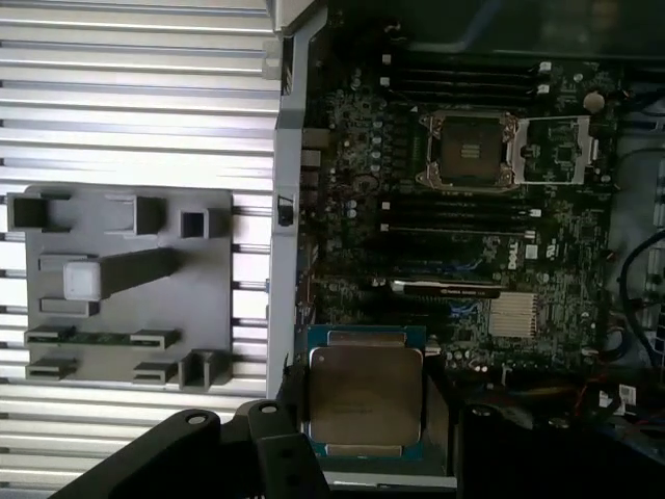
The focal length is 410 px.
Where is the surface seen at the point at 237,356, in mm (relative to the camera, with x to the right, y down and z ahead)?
(-103, 109, 441)

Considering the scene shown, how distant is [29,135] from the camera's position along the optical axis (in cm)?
42.7

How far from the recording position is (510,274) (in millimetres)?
409

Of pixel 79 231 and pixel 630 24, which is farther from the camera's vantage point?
pixel 79 231

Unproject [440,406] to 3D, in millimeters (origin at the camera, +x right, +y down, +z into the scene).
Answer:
(34, 49, 131)

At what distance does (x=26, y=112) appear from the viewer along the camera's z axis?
0.42 metres

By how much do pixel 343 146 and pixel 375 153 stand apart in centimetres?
3.2

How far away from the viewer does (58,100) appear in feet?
1.39

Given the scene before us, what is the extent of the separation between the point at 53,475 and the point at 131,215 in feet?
1.02

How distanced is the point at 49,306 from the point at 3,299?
0.208ft

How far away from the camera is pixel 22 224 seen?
0.40m

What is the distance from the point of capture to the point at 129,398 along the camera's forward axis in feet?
1.48

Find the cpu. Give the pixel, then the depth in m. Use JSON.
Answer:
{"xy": [364, 401], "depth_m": 0.156}

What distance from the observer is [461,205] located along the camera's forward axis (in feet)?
1.31

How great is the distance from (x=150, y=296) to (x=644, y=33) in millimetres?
515

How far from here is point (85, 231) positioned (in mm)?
427

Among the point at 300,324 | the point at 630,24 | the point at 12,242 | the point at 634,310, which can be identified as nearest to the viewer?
the point at 300,324

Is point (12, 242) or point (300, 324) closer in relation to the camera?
point (300, 324)
